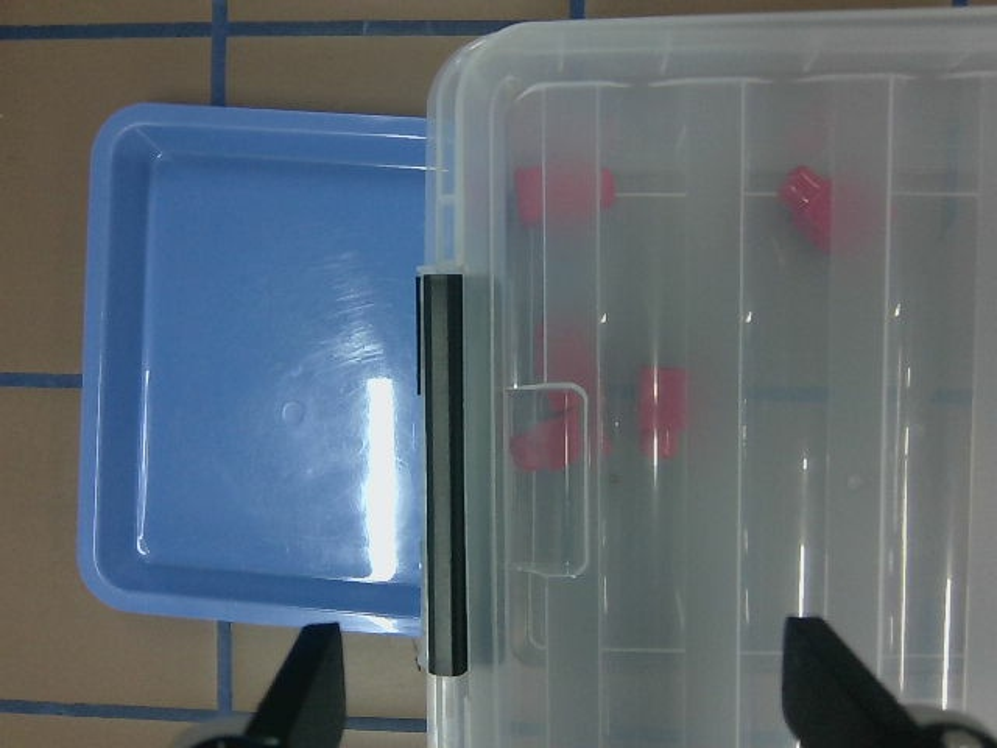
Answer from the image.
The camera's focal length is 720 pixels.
> Tell me the distance from the camera to the tray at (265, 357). Use m. Just the number.
0.490
> Should the TCP slide left or right to align with the tray?
left
> Quick one: in the hand's frame, is the tray up or down from the tool line, and how far, in m?
0.033 up
